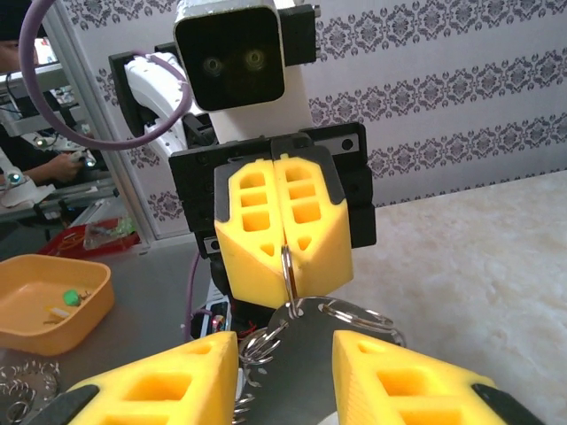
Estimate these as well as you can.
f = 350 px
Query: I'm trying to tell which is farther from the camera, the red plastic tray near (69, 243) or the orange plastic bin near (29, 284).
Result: red plastic tray
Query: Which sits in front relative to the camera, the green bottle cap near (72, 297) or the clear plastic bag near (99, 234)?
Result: green bottle cap
